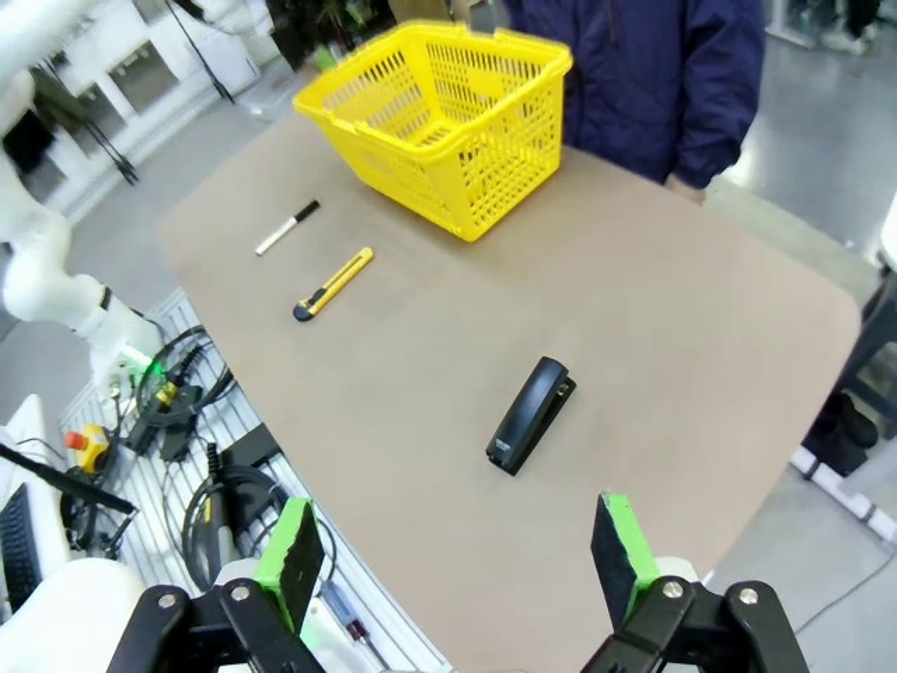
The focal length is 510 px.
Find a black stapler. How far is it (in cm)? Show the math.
Location: (550, 386)
Edge pixels: (497, 464), (562, 366)
Span in pixels = √((562 - 497)² + (464 - 366)²) = 118 px
True span ≈ 11.4 cm
Distance = focal length × true span / span in pixels = 510 × 11.4 / 118 = 49.3 cm
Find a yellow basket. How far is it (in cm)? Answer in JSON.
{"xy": [443, 112], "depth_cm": 82.9}
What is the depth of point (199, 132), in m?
3.566
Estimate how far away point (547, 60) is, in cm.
57.6
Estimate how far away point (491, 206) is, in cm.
64.1
